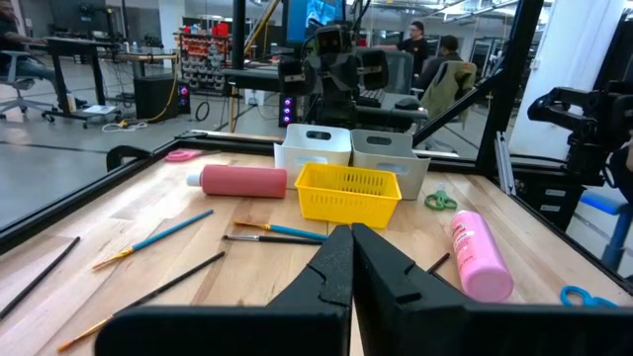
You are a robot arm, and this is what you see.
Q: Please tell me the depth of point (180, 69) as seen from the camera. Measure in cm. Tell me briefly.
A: The depth of point (180, 69) is 422.7cm.
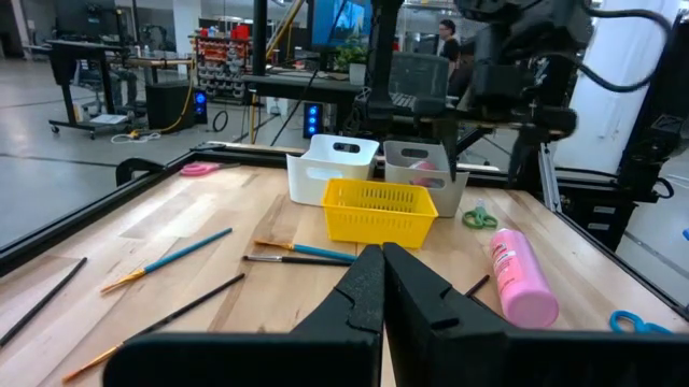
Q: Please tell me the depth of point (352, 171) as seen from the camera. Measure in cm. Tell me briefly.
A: The depth of point (352, 171) is 54.0cm.
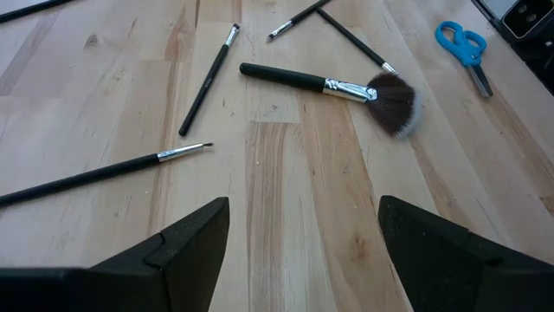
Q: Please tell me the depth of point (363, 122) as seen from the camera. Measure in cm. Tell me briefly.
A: The depth of point (363, 122) is 22.3cm.
